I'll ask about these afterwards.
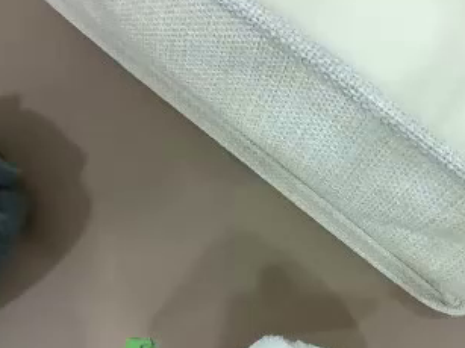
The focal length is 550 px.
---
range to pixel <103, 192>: 247 mm
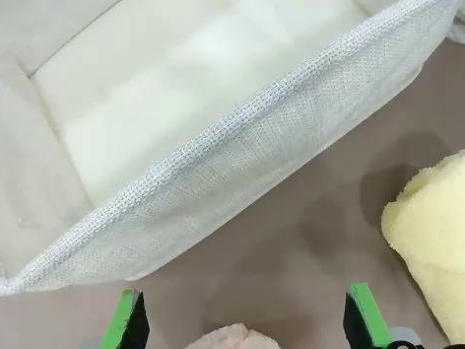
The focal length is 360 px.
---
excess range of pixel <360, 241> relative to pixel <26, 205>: 47 mm
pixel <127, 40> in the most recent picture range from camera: 278 mm
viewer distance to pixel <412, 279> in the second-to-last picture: 230 mm
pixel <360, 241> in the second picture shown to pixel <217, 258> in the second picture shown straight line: 99 mm
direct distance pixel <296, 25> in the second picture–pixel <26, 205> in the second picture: 227 mm
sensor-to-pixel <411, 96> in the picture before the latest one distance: 258 mm
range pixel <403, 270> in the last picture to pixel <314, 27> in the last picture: 190 mm
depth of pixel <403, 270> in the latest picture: 220 mm
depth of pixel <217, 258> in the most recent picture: 241 mm
